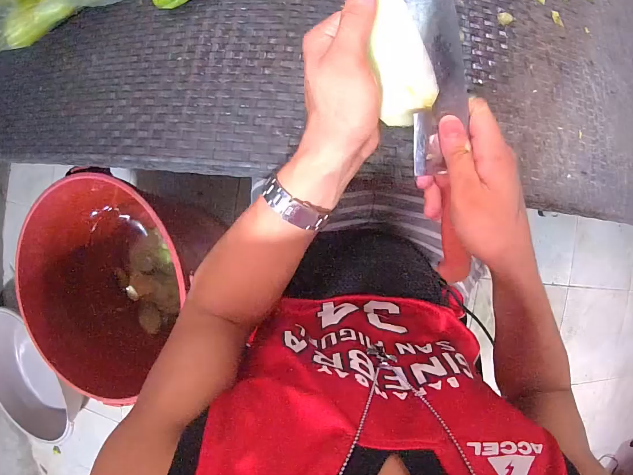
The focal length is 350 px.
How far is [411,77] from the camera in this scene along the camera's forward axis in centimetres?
22.9

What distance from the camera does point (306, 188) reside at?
26.5 centimetres

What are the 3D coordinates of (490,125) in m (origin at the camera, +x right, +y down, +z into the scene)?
(0.131, -0.082, 0.233)

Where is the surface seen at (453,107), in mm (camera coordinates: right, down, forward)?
(104, -97, 239)

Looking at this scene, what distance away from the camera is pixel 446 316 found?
44.5 centimetres

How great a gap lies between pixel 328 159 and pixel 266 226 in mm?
81

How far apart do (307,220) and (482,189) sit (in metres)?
0.136

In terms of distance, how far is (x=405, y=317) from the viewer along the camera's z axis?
424 mm

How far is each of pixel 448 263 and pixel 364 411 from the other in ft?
0.539

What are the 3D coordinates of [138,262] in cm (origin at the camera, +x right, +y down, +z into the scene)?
(-45.1, 6.8, 81.4)

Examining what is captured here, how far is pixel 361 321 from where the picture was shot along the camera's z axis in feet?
1.269

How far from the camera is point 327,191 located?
273mm

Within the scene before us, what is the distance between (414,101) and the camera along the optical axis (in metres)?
0.238

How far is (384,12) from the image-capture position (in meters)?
0.207

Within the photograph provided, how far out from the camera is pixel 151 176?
103.5cm
